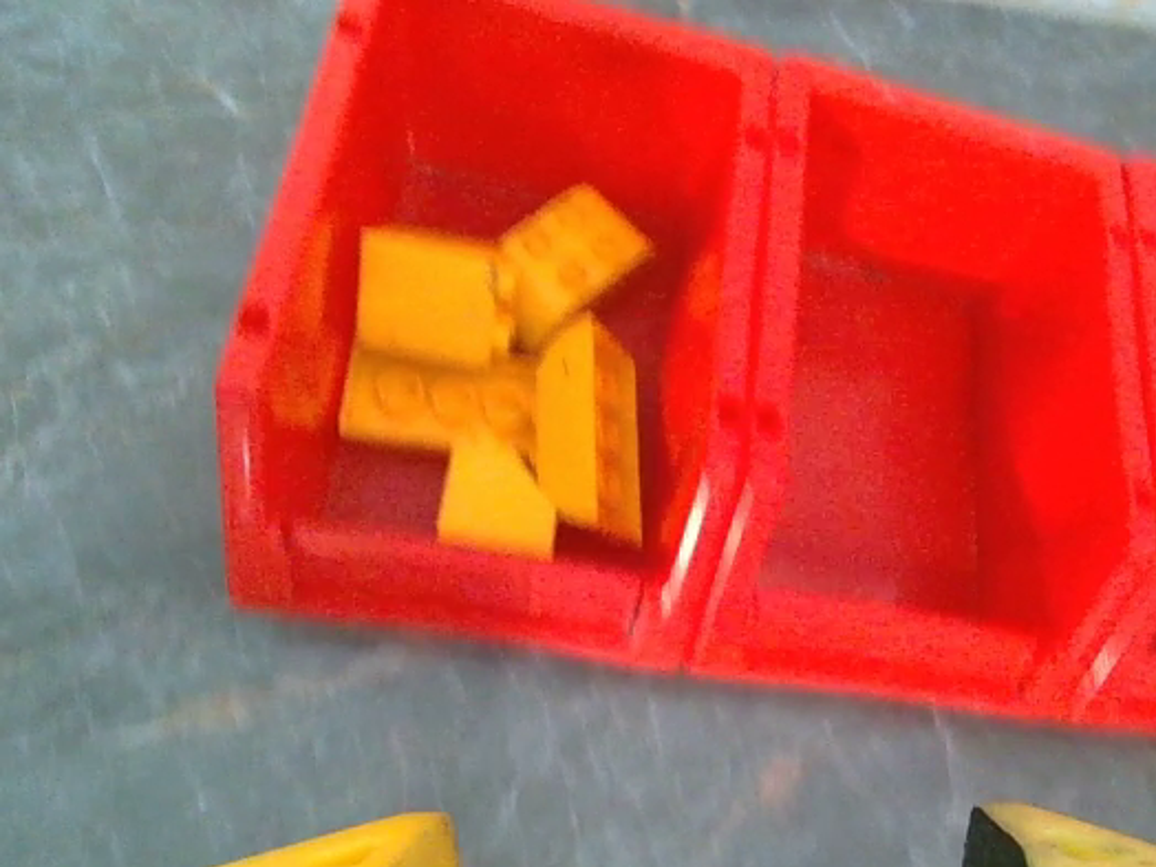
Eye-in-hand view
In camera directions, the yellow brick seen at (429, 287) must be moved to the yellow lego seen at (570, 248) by 4 cm to the right, 2 cm up and 3 cm forward.
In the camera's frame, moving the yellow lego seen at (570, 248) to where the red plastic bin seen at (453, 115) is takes 4 cm to the left, 4 cm up and 0 cm back.
